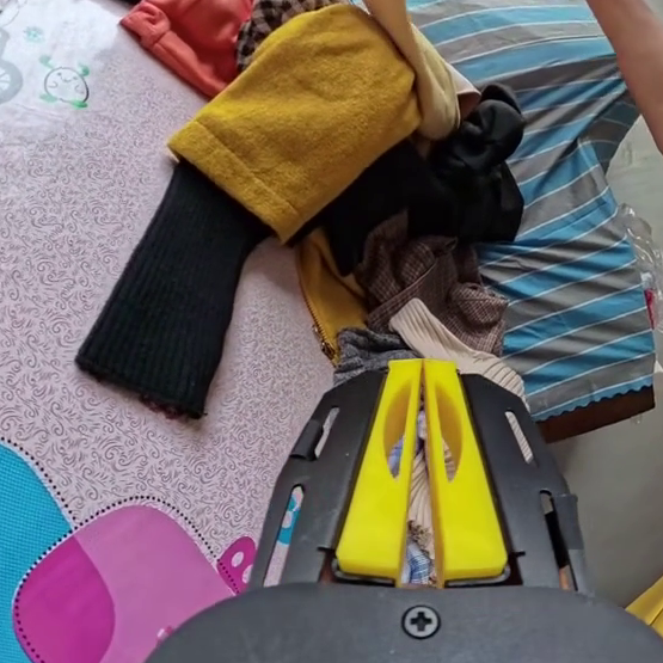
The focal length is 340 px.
what depth is the spot at pixel (x=135, y=206) at
Give it in inches. Number only. -> 10.7
what depth is the spot at pixel (x=474, y=526) at
Give it in inches. Number only. -> 2.4
what depth is the spot at pixel (x=171, y=575) at
Give it in inches. Number only. -> 7.2
